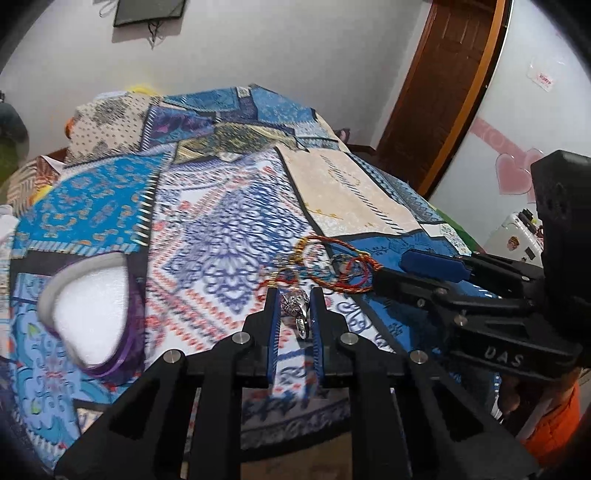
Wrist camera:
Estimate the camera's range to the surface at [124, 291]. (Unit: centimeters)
12.5
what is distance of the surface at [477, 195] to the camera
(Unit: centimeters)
84.2
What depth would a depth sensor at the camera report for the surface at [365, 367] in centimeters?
6.1
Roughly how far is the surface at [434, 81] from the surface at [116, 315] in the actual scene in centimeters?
215.2
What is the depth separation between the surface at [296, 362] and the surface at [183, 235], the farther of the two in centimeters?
10.0
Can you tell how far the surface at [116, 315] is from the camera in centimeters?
11.1
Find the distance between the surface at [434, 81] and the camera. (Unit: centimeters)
125.9
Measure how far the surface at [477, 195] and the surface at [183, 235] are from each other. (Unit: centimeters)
121.1
